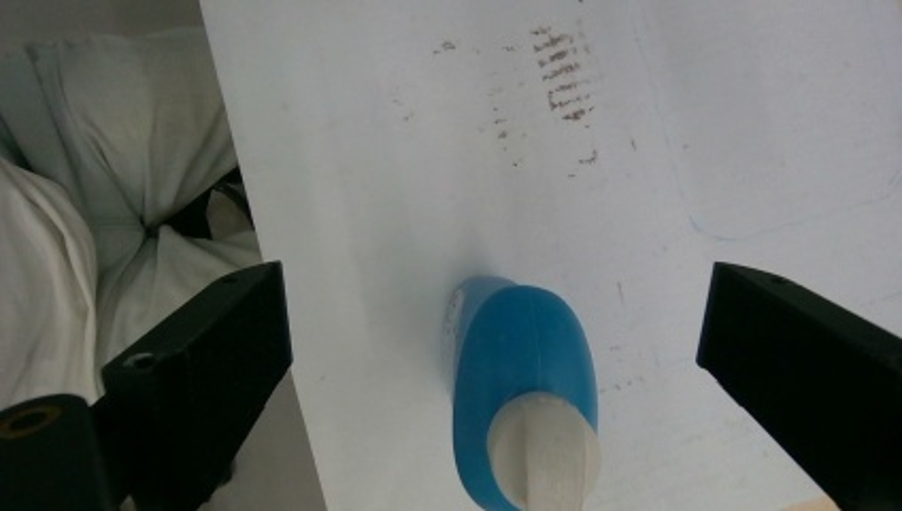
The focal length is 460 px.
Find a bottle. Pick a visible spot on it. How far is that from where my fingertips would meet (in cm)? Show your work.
Where the fingertips would meet: pixel (486, 282), depth ≈ 11.2 cm
Bottle: pixel (528, 458), depth ≈ 13.1 cm
Forward = object depth - fingertip depth = 13.1 - 11.2 = 1.9 cm
Right of the fingertips ≈ 1.4 cm
Down from the fingertips ≈ 5.2 cm
Total distance = √(forward² + right² + down²) = √(1.9² + 1.4² + 5.2²) = 5.7 cm
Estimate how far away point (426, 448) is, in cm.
32.3
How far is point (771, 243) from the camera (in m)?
0.338
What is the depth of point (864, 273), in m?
0.340
